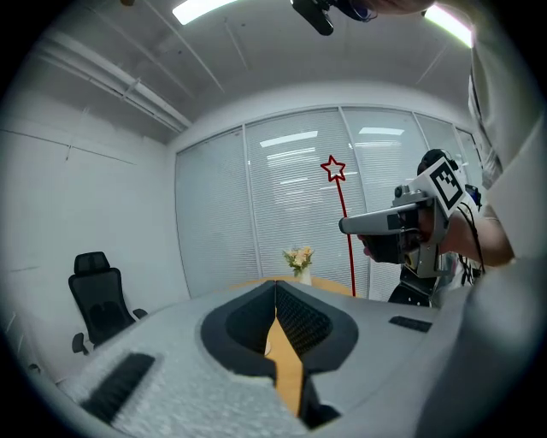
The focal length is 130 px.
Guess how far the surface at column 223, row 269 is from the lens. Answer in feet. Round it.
About 4 ft from the camera.
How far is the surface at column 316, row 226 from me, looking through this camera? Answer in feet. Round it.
The surface at column 316, row 226 sits about 4 ft away.
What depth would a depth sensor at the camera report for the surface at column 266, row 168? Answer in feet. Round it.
4 ft from the camera.
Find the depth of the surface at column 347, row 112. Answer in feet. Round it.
Roughly 4 ft.
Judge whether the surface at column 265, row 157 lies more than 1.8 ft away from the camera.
Yes
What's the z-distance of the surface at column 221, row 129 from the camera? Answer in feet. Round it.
Roughly 4 ft.
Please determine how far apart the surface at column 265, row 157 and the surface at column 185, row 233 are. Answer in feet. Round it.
Looks like 5 ft.
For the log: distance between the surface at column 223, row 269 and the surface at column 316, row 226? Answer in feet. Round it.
I'd say 4 ft.
